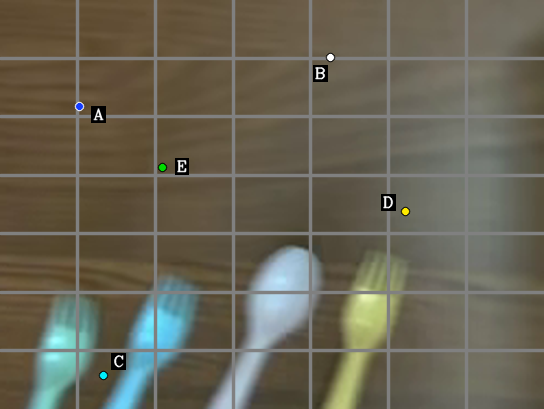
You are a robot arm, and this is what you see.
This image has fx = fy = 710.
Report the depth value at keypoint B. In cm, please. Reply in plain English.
Close to 41.6 centimetres.
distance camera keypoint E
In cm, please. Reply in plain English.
Around 43.0 centimetres.
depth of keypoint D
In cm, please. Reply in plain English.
Close to 40.6 centimetres.
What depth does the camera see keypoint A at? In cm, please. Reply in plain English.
It's 43.9 centimetres away.
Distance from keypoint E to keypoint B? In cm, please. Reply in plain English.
Close to 11.5 centimetres.
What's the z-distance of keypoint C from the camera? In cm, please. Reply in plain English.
Estimated at 43.2 centimetres.
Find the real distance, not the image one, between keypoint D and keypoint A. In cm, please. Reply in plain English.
Estimated: 19.4 centimetres.
